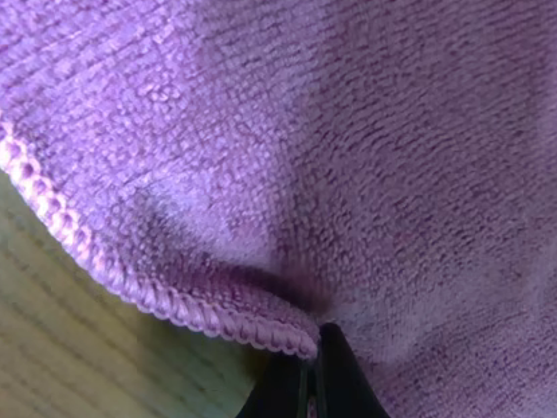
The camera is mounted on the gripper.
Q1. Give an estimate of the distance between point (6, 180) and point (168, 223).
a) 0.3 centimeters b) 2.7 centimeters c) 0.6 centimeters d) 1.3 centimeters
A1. b) 2.7 centimeters

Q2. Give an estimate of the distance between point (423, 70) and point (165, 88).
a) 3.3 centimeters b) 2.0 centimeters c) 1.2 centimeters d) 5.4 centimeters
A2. d) 5.4 centimeters

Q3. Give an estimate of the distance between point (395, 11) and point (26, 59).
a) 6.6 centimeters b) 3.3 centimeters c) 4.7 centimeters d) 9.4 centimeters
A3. a) 6.6 centimeters

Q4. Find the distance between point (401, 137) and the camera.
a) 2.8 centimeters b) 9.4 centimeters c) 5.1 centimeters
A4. b) 9.4 centimeters

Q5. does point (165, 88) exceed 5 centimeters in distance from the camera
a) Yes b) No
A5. a) Yes

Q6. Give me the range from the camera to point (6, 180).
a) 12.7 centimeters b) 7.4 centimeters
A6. b) 7.4 centimeters

